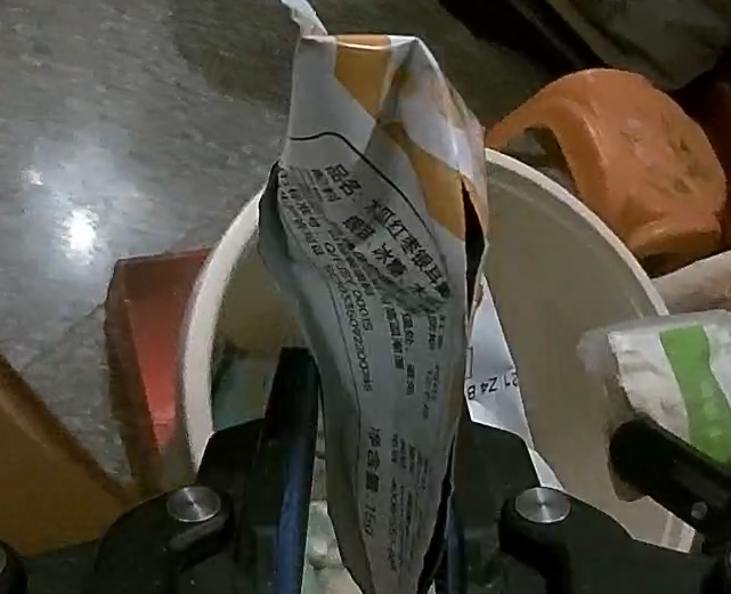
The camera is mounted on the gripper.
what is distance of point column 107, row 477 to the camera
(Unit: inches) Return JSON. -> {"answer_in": 6.2}
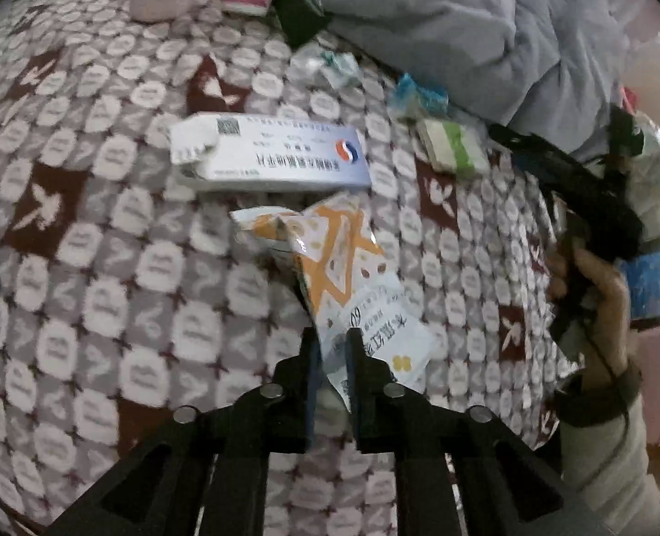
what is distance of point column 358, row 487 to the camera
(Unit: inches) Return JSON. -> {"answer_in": 5.4}
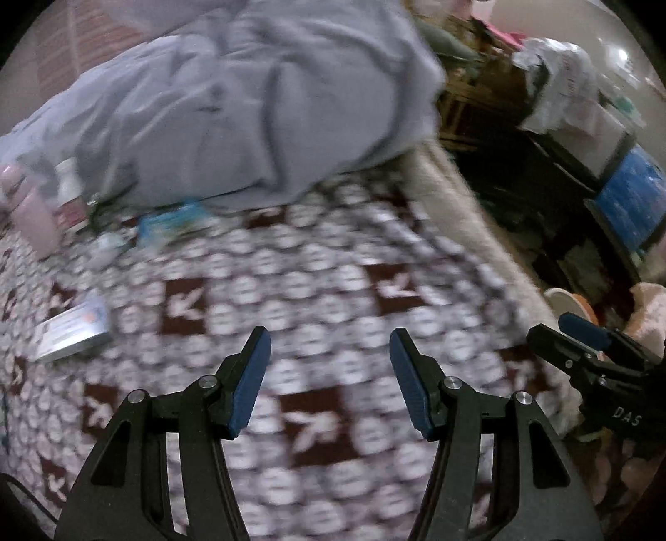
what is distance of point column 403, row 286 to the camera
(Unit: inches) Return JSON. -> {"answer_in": 9.2}
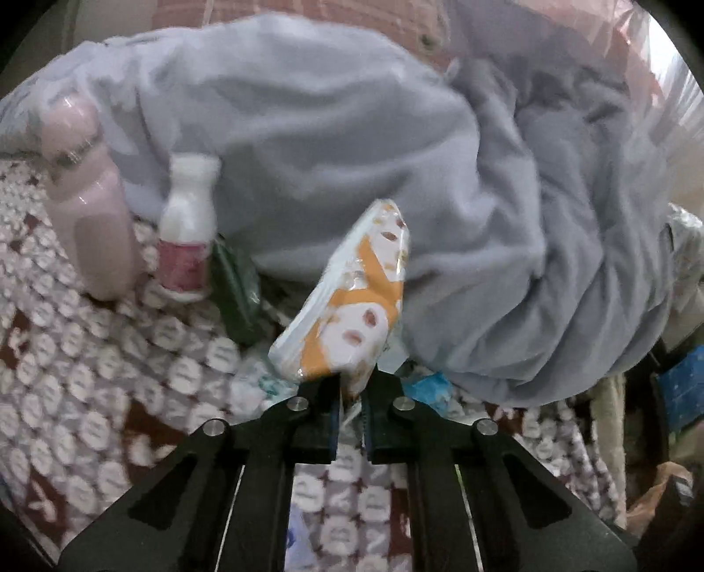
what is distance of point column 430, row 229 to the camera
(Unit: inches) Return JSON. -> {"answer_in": 5.4}
